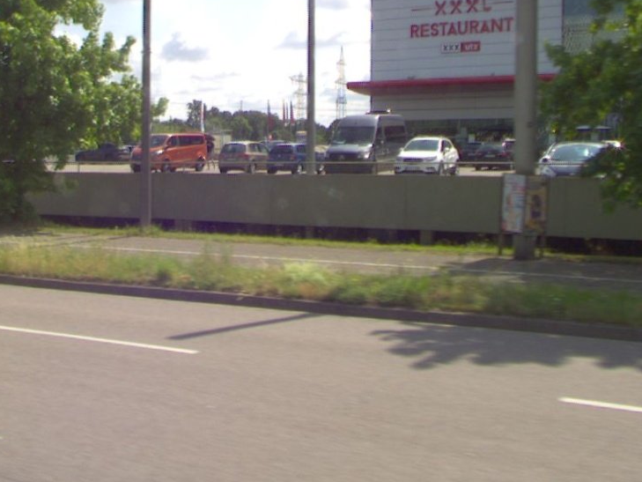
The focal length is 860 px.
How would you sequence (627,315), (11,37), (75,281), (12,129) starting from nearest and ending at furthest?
(627,315) → (75,281) → (11,37) → (12,129)

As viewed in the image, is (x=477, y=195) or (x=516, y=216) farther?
(x=477, y=195)

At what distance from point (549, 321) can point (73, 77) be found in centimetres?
1477

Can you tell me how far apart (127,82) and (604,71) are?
1024cm

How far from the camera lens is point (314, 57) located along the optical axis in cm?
2259

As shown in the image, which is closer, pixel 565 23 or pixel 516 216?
pixel 516 216

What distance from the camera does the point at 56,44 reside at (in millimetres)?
17758

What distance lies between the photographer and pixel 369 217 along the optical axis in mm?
21862

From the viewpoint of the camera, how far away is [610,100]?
41.9 feet

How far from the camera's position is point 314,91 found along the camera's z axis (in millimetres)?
22626

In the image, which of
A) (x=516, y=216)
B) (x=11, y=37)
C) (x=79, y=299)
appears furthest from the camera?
(x=11, y=37)

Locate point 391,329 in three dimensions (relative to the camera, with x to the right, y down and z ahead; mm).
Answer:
(678, 849, 9093)

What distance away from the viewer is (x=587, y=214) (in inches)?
786

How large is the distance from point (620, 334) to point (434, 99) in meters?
67.3

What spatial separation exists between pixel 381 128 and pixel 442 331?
27463 mm

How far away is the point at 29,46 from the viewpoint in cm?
1696

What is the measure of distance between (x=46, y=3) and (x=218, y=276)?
477 inches

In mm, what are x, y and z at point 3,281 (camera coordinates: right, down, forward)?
(-4583, 580, 12084)

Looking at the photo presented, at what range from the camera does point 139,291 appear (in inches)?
439

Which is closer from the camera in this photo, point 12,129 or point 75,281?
point 75,281

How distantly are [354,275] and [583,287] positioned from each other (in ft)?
9.25

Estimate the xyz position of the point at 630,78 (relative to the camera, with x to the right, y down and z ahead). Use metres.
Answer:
(4.29, -2.22, 12.79)

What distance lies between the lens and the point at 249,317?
31.2ft
